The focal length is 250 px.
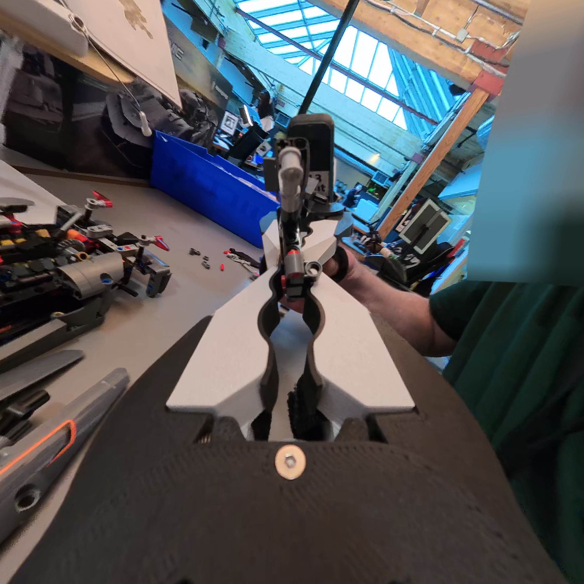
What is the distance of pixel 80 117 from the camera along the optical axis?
0.351 meters

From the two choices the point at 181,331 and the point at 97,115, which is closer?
the point at 181,331

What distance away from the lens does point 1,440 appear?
0.347ft

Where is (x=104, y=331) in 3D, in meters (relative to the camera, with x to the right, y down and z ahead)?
(-0.146, 0.031, 0.190)

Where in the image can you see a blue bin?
[205, 196]

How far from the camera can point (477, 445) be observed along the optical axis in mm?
56

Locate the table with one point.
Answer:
[176, 280]

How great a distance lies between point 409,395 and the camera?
66 millimetres

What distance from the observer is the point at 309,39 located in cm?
482.6

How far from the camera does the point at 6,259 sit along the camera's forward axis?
162 millimetres

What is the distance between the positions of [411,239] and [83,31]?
1.864 metres

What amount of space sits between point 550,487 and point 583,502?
1.8 cm

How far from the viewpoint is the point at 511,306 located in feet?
0.932

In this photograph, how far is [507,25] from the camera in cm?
285.5

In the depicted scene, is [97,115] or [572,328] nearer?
[572,328]

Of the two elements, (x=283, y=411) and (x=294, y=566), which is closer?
(x=294, y=566)

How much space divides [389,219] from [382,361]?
13.858ft

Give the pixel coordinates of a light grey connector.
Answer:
[289, 164]

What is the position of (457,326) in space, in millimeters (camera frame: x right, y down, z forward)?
(255, 54, 377)

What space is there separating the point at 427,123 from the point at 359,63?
177.5cm
